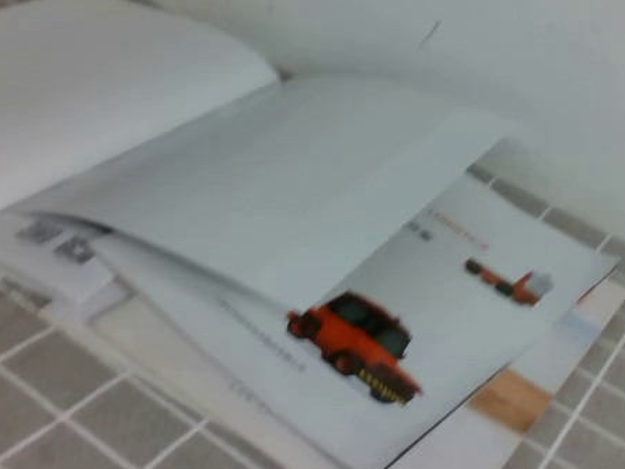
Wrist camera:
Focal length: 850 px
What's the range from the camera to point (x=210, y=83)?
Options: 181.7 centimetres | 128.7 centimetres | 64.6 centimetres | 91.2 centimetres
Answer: 64.6 centimetres
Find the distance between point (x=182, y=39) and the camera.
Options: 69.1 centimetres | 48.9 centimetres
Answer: 69.1 centimetres
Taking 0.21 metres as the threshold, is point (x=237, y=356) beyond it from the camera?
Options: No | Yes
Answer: Yes
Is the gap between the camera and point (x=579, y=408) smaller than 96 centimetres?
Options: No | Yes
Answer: Yes
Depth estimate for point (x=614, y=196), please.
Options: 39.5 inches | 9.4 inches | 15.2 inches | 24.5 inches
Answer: 24.5 inches
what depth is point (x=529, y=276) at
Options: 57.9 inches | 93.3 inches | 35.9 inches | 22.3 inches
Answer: 22.3 inches
